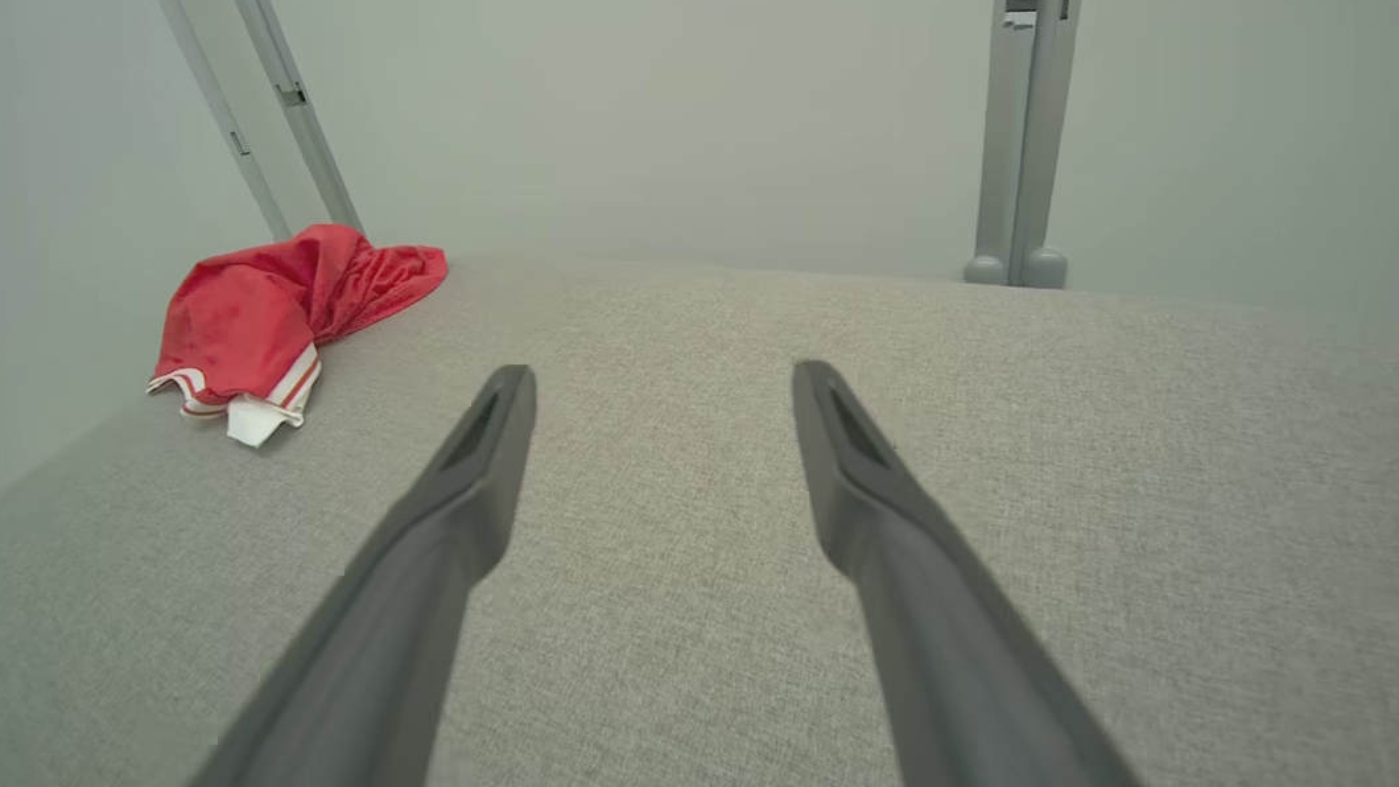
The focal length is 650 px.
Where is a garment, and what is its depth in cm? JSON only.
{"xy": [273, 297], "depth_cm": 42.5}
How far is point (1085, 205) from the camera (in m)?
0.625
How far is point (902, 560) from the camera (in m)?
0.070
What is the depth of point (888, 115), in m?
0.650
